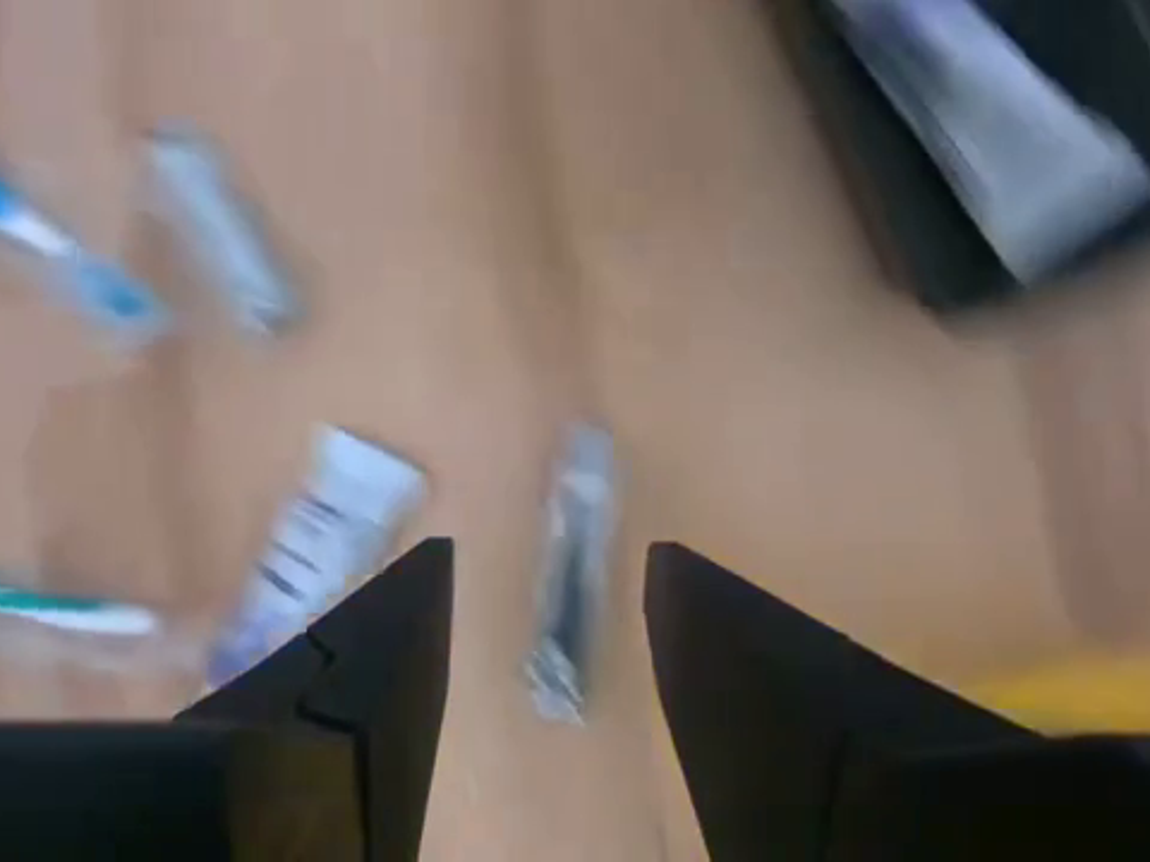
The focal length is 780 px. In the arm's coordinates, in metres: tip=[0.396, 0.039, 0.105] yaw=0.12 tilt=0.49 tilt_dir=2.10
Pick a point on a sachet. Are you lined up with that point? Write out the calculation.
Sachet: pixel (566, 571)
Where the gripper would land: (614, 535)
Error right in the image: about -0.013 m
Error up in the image: about -0.009 m
Image right, in the arm's axes = (cos(yaw), sin(yaw)) = (cos(0.12), sin(0.12)) = (0.993, 0.120)
Image up, in the arm's axes = (-sin(yaw), cos(yaw)) = (-0.120, 0.993)
Move = error right * image right + error up * image up = -0.013 * (0.993, 0.120) + (-0.009) * (-0.120, 0.993) = (-0.012, -0.010) m
Target = tip + move = (0.396, 0.039) + (-0.012, -0.010) = (0.384, 0.029) m
Length of the move = sqrt((-0.012)^2 + (-0.010)^2) = 0.016 m
Lined up (within 0.02 m)? 0.016 < 0.02, so yes
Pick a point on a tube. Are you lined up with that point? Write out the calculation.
Tube: pixel (307, 556)
Where the gripper would land: (614, 535)
Error right in the image: about -0.084 m
Error up in the image: about -0.006 m
Image right, in the arm's axes = (cos(yaw), sin(yaw)) = (cos(0.12), sin(0.12)) = (0.993, 0.120)
Image up, in the arm's axes = (-sin(yaw), cos(yaw)) = (-0.120, 0.993)
Move = error right * image right + error up * image up = -0.084 * (0.993, 0.120) + (-0.006) * (-0.120, 0.993) = (-0.083, -0.016) m
Target = tip + move = (0.396, 0.039) + (-0.083, -0.016) = (0.313, 0.023) m
Length of the move = sqrt((-0.083)^2 + (-0.016)^2) = 0.085 m
Lined up (within 0.02 m)? 0.085 >= 0.02, so no
